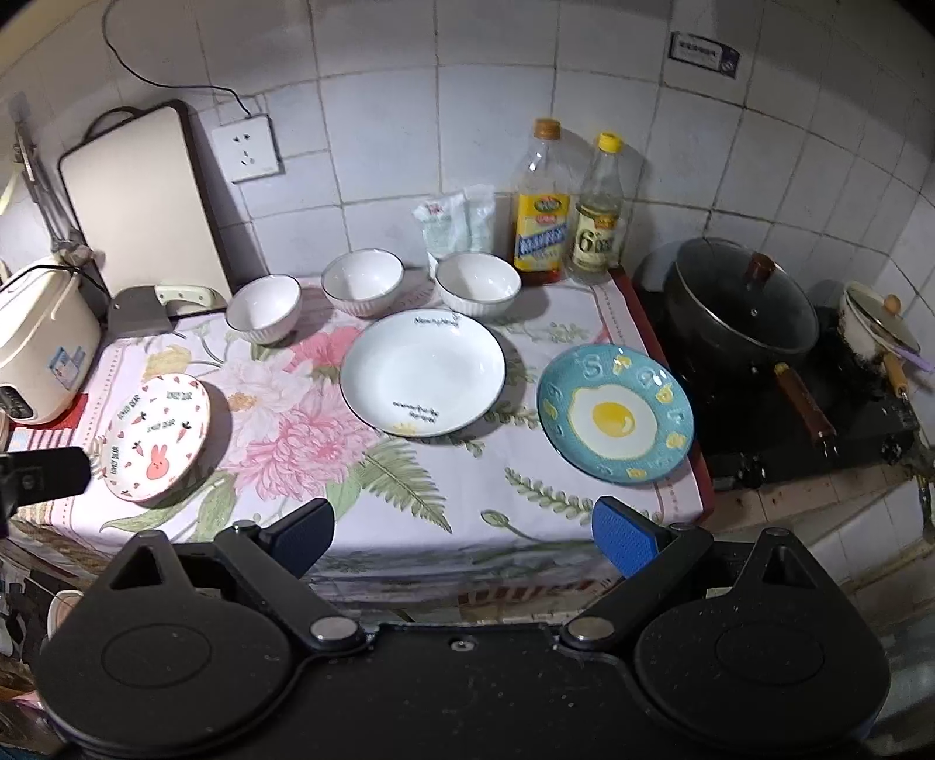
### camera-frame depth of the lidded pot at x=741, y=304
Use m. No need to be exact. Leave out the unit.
0.52

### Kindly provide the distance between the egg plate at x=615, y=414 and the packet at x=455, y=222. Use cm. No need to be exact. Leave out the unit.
35

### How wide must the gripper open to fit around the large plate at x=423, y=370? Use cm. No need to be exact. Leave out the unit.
20

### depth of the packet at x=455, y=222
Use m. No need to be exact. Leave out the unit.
0.59

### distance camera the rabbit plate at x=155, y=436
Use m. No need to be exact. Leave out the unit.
0.50

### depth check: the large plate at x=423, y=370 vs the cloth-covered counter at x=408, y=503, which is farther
large plate

